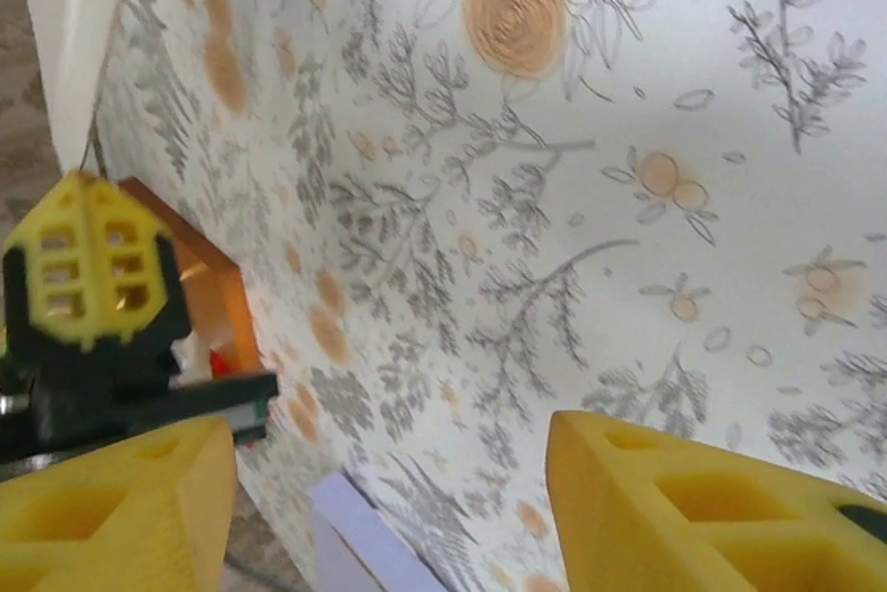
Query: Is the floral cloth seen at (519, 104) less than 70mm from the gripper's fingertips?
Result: no
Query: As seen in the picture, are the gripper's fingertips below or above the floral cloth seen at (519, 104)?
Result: below
